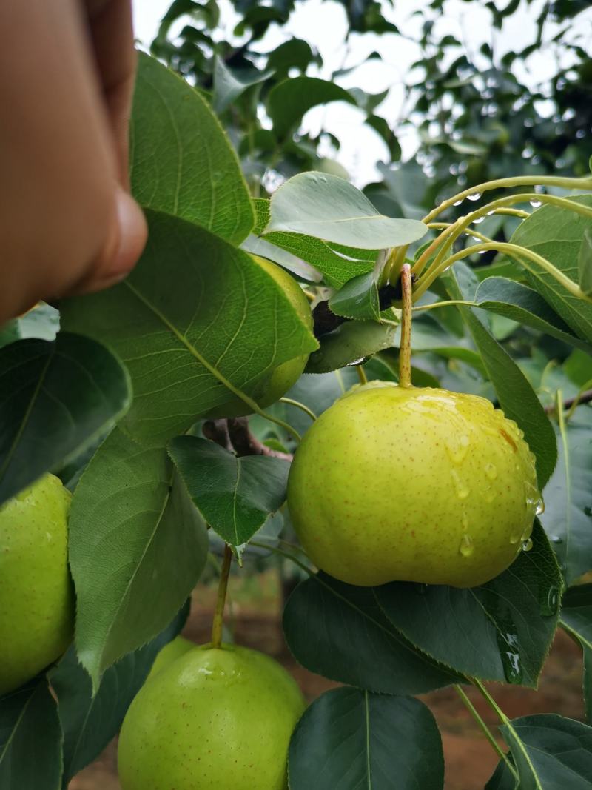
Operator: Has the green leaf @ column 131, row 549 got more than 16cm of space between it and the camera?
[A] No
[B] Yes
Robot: [B] Yes
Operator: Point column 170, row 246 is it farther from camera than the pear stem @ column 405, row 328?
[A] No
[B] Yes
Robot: [A] No
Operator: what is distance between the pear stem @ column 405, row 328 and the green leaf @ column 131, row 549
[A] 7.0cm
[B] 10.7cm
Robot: [B] 10.7cm
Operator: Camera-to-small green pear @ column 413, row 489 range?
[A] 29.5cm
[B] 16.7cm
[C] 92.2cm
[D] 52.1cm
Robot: [A] 29.5cm
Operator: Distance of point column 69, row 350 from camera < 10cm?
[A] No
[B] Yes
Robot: [A] No
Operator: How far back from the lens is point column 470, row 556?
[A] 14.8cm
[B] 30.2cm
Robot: [B] 30.2cm
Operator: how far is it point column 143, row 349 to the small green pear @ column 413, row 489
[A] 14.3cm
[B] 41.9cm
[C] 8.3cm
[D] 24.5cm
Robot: [C] 8.3cm
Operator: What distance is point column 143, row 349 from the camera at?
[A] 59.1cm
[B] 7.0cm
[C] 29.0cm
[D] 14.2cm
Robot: [C] 29.0cm
